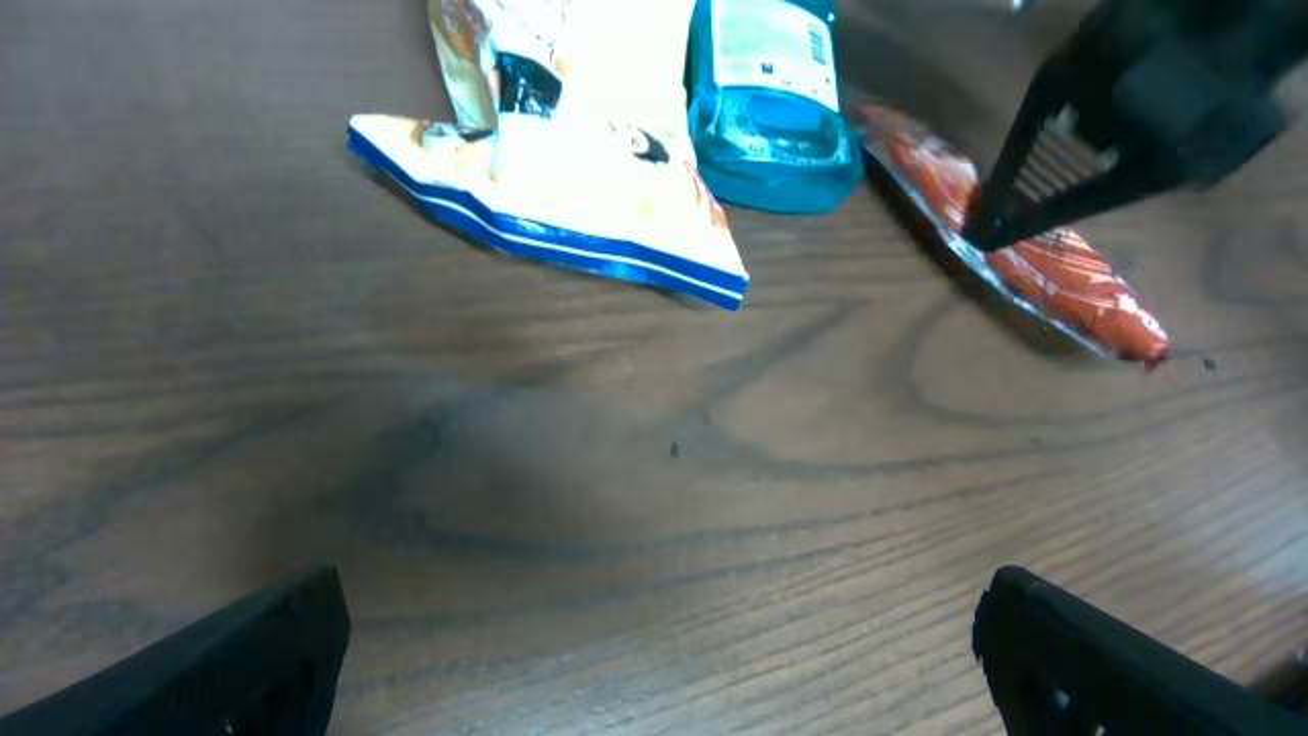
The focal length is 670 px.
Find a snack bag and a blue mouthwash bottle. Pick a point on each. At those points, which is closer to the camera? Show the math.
Snack bag: at (556, 174), depth ≈ 21.6 cm
Blue mouthwash bottle: at (779, 150), depth ≈ 26.5 cm
Compare the depths: 21.6 < 26.5
Closer: snack bag
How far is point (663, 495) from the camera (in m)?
0.231
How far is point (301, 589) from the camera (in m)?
0.089
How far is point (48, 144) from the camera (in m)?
0.213
